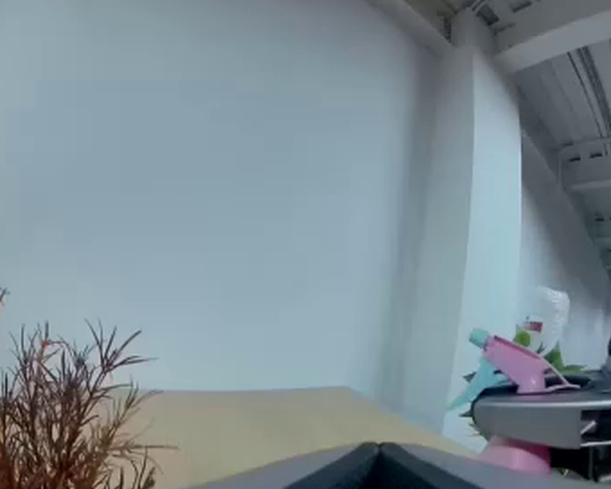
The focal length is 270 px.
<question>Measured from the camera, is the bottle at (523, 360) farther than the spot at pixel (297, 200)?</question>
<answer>Nope</answer>
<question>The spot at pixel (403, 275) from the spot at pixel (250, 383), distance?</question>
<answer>69.6 centimetres</answer>
